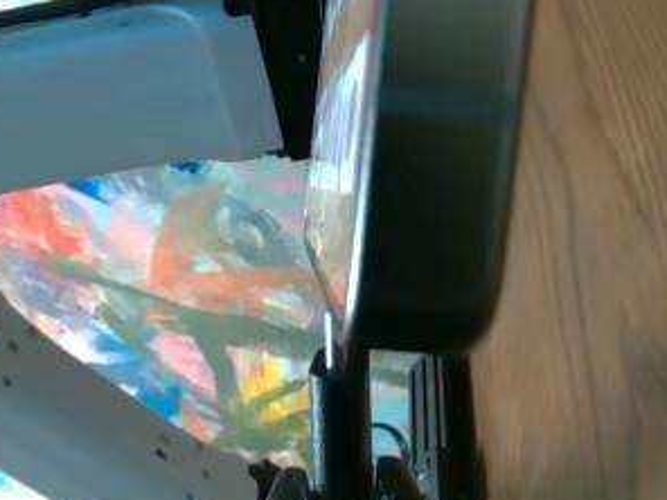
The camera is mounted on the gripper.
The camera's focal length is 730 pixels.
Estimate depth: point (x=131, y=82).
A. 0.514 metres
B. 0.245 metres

B.

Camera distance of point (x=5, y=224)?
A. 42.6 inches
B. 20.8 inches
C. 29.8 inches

A.

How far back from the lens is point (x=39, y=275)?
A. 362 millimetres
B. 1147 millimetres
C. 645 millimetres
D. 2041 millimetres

B.

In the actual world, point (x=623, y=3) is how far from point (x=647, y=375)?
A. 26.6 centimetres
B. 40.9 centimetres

A.

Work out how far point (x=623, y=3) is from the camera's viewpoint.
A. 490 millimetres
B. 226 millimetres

A.

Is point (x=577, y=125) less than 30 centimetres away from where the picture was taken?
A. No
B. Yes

A.

